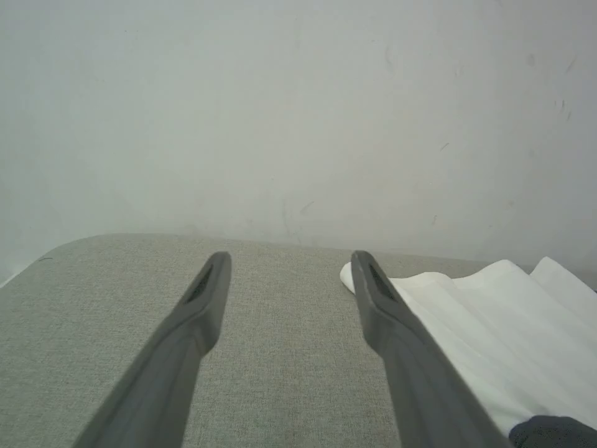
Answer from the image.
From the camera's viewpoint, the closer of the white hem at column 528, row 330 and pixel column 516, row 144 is the white hem at column 528, row 330.
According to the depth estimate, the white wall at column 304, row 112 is 452mm from the camera.
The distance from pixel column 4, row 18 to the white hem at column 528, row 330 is 728mm.
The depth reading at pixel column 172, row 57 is 418mm.
